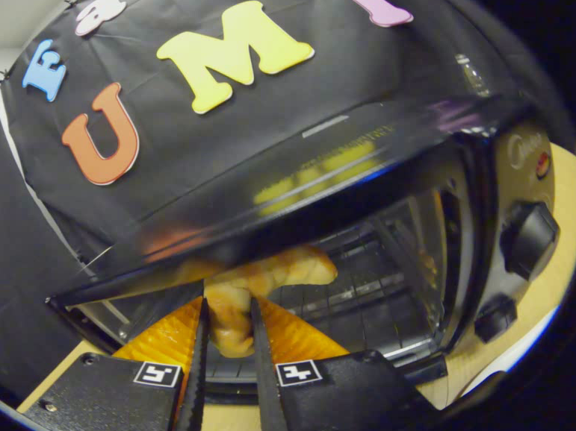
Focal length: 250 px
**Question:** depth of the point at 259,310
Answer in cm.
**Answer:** About 11.8 centimeters from the camera.

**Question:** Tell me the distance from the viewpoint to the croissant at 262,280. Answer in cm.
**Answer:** 13.0 centimeters, roughly.

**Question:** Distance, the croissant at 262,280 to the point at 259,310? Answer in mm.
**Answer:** The distance is about 20 millimeters.

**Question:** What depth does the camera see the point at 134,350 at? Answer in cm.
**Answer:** It's roughly 6.8 centimeters from the lens.

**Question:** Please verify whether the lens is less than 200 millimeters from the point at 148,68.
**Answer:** No.

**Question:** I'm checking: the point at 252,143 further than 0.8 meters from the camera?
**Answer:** No.

